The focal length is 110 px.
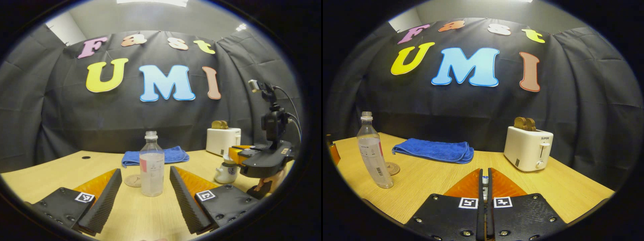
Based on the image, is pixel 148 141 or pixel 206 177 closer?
pixel 148 141

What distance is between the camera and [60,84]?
1.948 feet

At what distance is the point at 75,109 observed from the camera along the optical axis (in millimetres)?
612

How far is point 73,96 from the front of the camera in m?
0.615

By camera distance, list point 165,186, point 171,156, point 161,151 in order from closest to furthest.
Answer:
point 161,151 < point 165,186 < point 171,156

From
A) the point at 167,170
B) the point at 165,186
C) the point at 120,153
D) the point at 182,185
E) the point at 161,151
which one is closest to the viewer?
the point at 182,185

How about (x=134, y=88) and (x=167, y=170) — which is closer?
(x=167, y=170)

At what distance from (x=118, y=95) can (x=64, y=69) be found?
75.5 centimetres

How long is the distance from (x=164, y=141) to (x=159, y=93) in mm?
360

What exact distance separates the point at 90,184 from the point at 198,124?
0.730 m

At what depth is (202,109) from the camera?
2.382 feet

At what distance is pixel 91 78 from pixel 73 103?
26.9cm

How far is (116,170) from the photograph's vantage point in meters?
0.121

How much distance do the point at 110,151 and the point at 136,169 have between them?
0.326 meters

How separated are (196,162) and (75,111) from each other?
2.921ft

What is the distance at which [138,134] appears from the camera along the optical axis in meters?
0.666

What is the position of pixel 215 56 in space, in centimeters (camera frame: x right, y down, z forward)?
(61.6, -74.9, 81.1)

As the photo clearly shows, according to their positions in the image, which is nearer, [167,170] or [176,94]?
[167,170]

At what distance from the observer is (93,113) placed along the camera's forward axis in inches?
24.92

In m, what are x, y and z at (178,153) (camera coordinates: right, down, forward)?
(0.107, 0.210, 0.579)

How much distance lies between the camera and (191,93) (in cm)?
72.2

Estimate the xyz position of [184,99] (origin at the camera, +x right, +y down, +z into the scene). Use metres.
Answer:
(0.170, -0.157, 0.715)

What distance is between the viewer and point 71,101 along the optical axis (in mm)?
609
